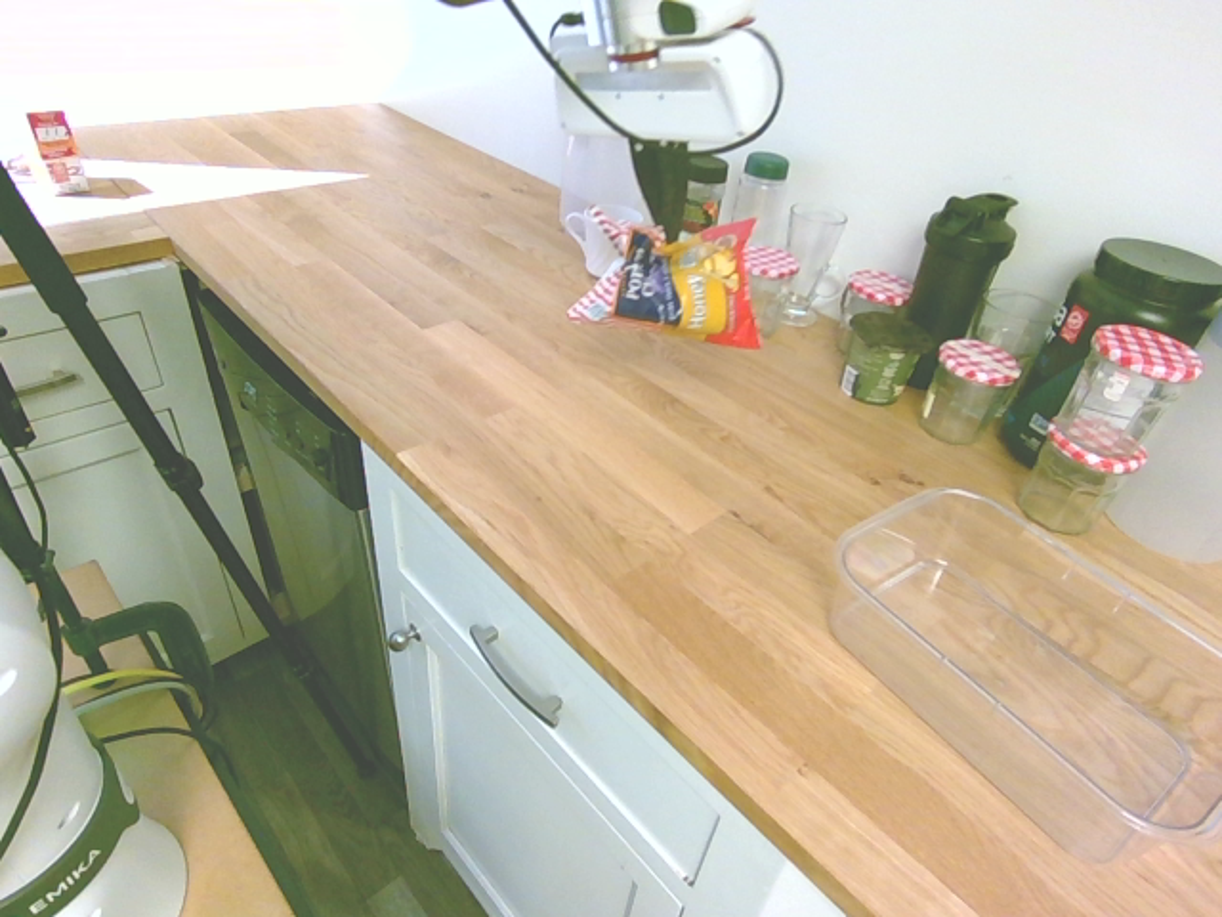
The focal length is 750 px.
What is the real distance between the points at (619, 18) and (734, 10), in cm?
8.4
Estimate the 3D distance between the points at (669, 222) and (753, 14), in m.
0.178
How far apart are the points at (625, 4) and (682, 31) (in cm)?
4.8
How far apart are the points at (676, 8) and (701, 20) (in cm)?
2.1
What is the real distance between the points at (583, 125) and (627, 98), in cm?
6.0
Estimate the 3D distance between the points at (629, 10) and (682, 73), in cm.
6.0
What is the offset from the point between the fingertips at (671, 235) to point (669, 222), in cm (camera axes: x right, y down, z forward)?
-0.4, -0.5, -2.3
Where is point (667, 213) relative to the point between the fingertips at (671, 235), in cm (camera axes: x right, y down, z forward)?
-0.6, -1.2, -2.8
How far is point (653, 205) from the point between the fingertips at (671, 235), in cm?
3.6
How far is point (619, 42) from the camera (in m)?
0.567
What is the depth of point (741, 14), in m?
0.543
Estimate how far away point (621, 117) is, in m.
0.637
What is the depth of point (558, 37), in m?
0.648
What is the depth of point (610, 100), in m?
0.634
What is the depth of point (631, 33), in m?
0.558
